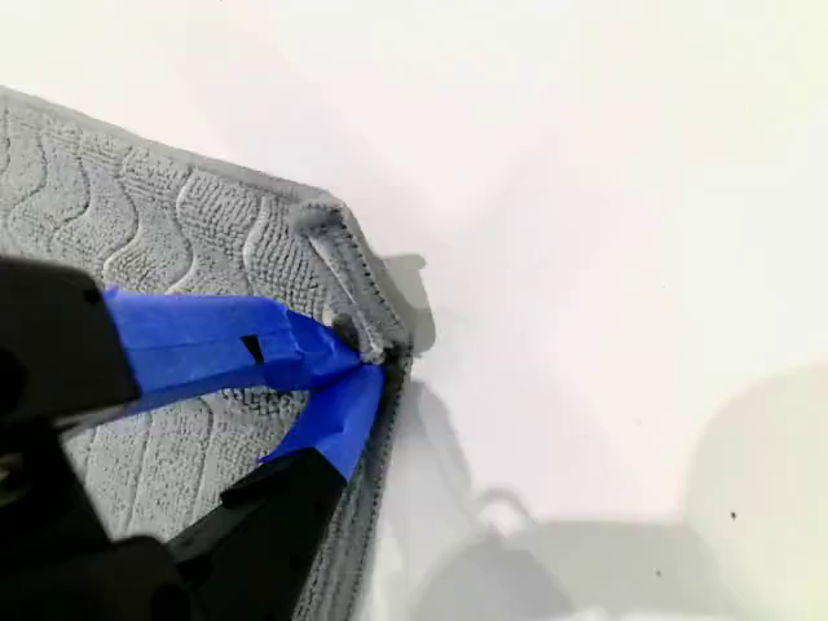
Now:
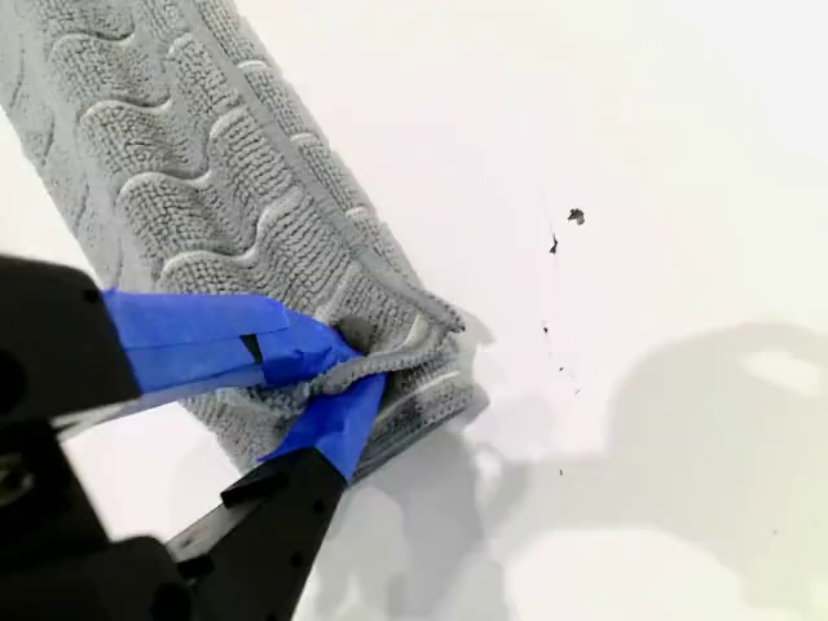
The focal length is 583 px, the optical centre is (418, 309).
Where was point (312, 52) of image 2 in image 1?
out of view
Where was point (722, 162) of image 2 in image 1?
out of view
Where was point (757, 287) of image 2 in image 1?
out of view
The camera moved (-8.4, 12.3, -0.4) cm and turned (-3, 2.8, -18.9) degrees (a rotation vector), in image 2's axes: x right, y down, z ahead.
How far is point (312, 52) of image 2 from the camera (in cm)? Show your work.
In image 1: out of view, so can't triangulate
Depth ≈ 15.4 cm
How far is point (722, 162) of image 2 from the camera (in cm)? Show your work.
In image 1: out of view, so can't triangulate
Depth ≈ 12.0 cm
